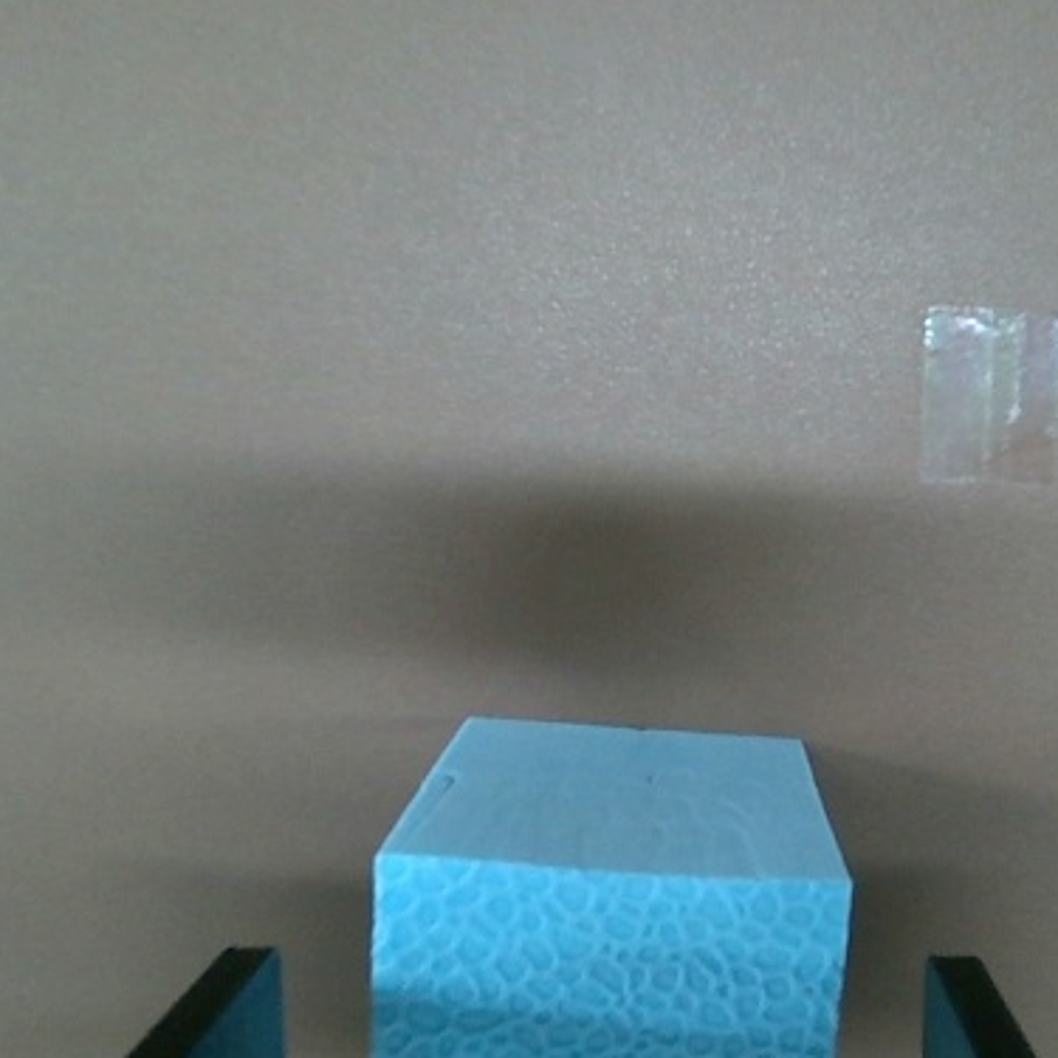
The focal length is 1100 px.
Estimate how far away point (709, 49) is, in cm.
18.2
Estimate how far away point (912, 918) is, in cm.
20.5
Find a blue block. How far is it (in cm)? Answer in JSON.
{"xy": [613, 929], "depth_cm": 14.1}
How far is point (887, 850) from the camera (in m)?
0.203
